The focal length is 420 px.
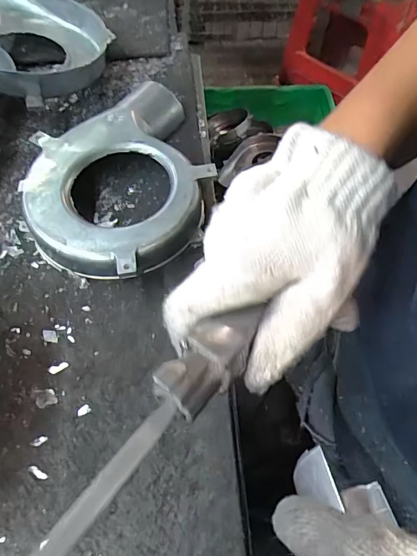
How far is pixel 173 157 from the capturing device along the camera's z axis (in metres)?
0.353

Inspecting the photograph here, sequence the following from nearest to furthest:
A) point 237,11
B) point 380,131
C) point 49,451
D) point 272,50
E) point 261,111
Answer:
point 380,131, point 49,451, point 261,111, point 237,11, point 272,50

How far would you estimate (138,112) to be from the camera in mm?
384

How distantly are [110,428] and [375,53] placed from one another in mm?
1116

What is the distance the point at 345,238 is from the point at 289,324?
0.157 feet

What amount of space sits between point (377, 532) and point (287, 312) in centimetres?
9.2

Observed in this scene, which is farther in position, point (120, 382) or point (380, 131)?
point (120, 382)

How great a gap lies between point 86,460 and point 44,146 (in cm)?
25.1

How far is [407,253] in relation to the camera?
0.776 feet

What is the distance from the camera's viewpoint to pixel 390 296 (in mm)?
253

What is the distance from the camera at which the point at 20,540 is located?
9.60 inches

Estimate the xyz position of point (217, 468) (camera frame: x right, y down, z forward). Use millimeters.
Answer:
(5, 118, 261)

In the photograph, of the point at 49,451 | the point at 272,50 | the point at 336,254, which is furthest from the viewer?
the point at 272,50

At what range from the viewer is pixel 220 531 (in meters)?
0.243

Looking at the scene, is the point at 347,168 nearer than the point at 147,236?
Yes

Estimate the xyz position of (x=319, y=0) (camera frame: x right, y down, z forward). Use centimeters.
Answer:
(27.3, -68.6, 104.6)

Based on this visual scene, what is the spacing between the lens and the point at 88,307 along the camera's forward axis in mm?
319

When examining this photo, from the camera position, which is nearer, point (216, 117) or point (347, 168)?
point (347, 168)

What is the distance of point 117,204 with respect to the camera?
0.368 m

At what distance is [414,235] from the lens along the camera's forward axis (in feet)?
0.761

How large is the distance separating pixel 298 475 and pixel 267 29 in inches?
57.53

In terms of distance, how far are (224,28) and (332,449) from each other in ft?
4.484

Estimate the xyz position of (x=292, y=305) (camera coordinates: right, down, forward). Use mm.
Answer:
(39, 13, 197)
